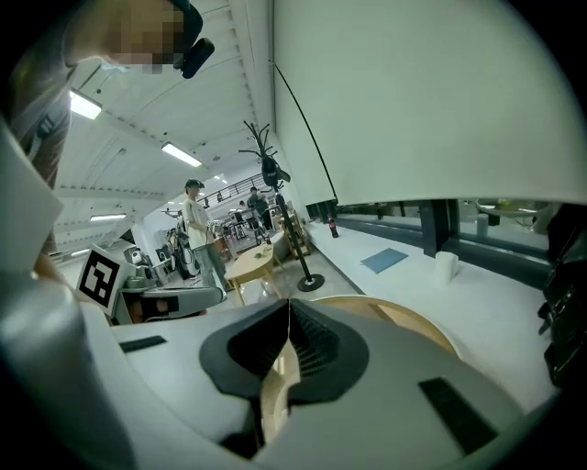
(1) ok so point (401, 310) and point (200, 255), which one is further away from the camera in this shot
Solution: Point (200, 255)
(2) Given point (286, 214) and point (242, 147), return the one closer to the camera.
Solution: Point (286, 214)
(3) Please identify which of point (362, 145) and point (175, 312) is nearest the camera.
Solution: Point (175, 312)
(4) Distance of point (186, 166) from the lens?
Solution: 2.96m
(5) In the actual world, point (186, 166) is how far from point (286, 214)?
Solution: 3.55m
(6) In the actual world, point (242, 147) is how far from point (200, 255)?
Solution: 3.16m
